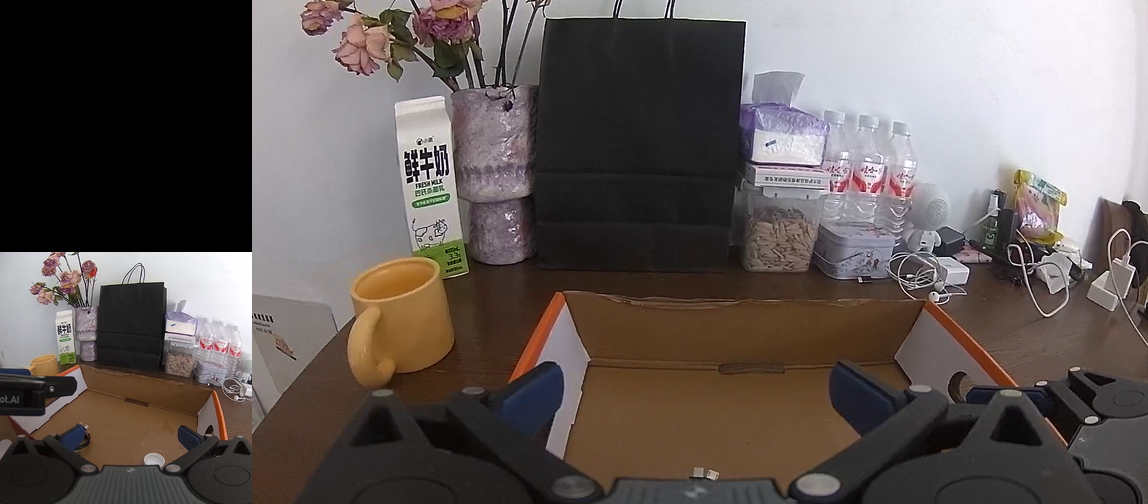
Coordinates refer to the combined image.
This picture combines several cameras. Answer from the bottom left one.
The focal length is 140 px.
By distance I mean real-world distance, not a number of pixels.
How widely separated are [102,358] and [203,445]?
0.554 m

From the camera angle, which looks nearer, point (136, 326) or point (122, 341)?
point (136, 326)

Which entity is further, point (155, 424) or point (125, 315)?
point (125, 315)

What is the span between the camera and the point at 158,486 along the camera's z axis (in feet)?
0.133

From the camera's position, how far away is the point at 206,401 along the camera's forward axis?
0.259m

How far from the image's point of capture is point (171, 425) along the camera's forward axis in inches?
10.36

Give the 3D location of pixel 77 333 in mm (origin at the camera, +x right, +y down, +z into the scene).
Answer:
(-204, -193, 570)

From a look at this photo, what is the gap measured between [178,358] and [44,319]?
0.819 m

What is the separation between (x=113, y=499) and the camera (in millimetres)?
35

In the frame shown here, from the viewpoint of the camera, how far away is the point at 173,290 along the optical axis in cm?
47.8

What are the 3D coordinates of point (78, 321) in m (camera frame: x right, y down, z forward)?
(-0.197, -0.236, 0.545)

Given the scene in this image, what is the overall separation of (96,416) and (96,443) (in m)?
0.073

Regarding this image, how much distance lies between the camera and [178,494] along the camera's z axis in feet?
0.115

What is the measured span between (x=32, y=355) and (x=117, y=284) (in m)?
0.833

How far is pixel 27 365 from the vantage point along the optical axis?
1.000 metres

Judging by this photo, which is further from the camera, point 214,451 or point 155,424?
point 155,424

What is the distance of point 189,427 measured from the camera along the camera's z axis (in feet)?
0.833
